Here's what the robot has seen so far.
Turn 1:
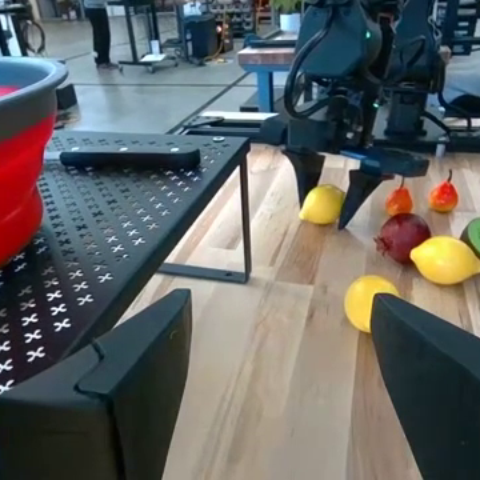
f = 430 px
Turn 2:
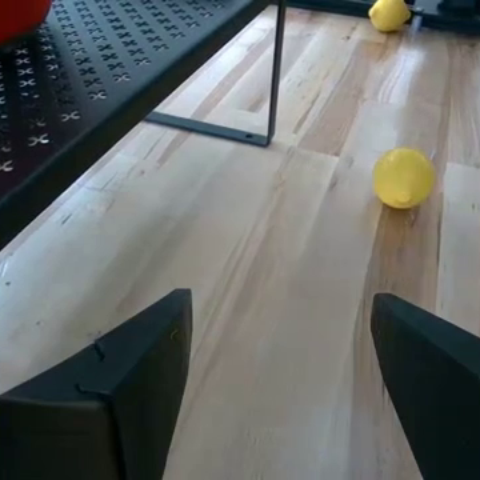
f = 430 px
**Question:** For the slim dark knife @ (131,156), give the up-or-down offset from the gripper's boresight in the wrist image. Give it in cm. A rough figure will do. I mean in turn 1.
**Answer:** Shift 1 centimetre up to line up.

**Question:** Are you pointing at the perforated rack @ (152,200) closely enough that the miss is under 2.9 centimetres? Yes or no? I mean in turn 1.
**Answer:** no

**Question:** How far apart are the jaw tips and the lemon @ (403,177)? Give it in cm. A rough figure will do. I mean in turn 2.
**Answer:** My estimate: 23 centimetres.

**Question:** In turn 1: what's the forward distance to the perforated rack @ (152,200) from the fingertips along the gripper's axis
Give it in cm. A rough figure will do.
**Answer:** Close to 16 centimetres.

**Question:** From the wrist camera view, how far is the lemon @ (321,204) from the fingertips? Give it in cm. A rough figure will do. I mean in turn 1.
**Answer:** Close to 39 centimetres.

